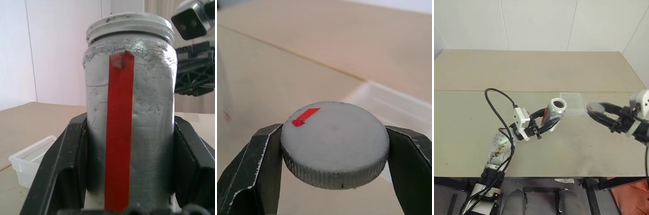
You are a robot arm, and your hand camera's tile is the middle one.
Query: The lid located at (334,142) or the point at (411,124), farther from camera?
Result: point at (411,124)
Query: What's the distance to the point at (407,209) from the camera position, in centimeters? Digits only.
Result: 7.7
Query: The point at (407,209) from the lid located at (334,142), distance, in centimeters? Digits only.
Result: 3.6
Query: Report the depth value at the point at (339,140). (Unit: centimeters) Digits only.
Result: 9.0
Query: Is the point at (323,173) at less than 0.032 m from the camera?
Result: no
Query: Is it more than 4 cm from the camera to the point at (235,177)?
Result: yes
